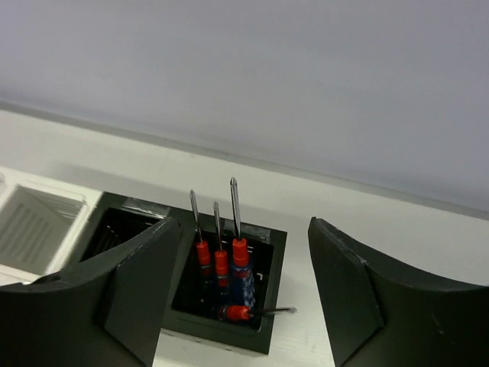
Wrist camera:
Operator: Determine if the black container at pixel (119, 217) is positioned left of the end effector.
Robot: yes
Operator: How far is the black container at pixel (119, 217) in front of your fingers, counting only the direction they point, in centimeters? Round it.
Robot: 9 cm
